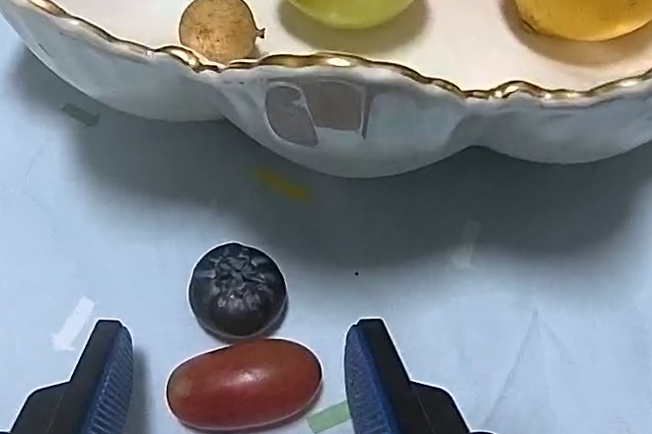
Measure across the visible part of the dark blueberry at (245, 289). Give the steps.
Actual size ≈ 2.1 cm
Opposite edges: (188, 299), (285, 283)
Size in pixels = √((285 - 188)² + (299 - 283)²) = 98 px
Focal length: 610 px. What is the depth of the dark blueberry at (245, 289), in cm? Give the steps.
Depth = focal length · actual size / size in pixels = 610 · 2.1 / 98 = 13.1 cm
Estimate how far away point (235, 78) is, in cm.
9.4
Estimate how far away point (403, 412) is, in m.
0.085
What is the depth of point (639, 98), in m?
0.083
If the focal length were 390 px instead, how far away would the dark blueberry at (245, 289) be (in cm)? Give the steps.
Depth = focal length · actual size / size in pixels = 390 · 2.1 / 98 = 8.4 cm
